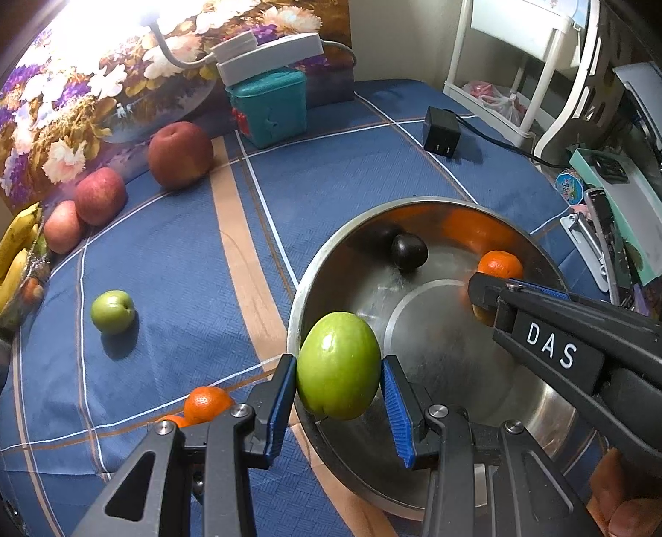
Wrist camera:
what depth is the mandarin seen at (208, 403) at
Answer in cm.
roughly 12.5 centimetres
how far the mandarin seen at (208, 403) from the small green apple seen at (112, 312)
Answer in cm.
roughly 11.6 centimetres
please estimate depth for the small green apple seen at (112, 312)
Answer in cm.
roughly 15.3 centimetres
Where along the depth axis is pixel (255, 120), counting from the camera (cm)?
roughly 24.7 centimetres
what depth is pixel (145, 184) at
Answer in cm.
roughly 26.6 centimetres
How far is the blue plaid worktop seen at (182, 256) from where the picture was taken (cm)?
roughly 20.5 centimetres
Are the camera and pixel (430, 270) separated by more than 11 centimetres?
yep
